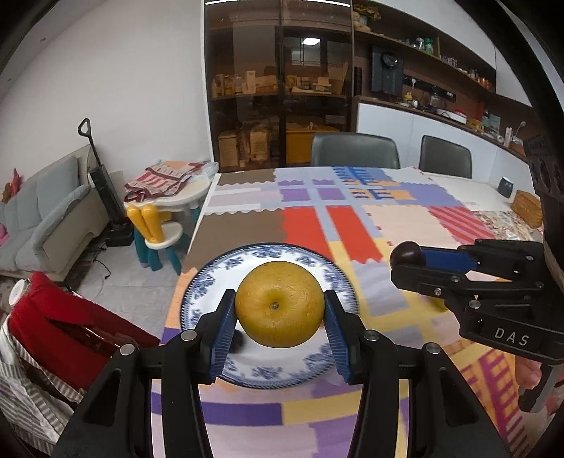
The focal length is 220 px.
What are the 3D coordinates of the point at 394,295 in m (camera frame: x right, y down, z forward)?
(0.161, 0.078, 0.267)

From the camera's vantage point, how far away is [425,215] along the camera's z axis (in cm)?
43.6

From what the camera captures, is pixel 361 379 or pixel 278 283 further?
pixel 278 283

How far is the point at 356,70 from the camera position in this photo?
3.379 ft

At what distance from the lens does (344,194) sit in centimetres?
51.0

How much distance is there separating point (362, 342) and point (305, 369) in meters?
0.142

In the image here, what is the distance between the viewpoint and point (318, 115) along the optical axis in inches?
48.30

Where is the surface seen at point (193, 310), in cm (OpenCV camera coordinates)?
(-10.7, 8.7, 24.4)

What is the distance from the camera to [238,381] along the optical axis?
17.4 cm

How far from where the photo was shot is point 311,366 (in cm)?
18.8

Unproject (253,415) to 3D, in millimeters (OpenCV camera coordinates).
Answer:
(-25, 170, 157)

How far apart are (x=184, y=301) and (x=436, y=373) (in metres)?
0.269

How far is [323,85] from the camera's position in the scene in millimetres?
1063

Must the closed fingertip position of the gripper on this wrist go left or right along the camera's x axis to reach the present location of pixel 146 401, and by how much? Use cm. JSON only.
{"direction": "left", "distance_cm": 4.7}

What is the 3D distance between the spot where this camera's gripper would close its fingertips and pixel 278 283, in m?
0.029

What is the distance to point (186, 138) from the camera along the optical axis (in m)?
1.379

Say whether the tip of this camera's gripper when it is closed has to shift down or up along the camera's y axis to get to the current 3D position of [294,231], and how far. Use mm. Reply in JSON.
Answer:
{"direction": "up", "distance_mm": 49}

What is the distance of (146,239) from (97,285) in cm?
64.8

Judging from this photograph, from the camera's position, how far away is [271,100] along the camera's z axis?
1119mm

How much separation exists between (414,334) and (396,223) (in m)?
0.257

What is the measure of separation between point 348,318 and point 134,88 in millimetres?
1865

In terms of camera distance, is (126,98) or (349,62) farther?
(126,98)

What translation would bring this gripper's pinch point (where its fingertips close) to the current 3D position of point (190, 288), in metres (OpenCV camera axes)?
(-0.119, 0.031, 0.137)

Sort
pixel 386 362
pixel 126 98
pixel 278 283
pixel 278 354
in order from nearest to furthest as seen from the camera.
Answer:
pixel 386 362 → pixel 278 283 → pixel 278 354 → pixel 126 98

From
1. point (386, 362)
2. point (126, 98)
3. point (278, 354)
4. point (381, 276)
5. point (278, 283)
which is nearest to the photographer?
point (386, 362)

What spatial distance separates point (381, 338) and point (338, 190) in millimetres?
494

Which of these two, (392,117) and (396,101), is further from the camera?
(396,101)
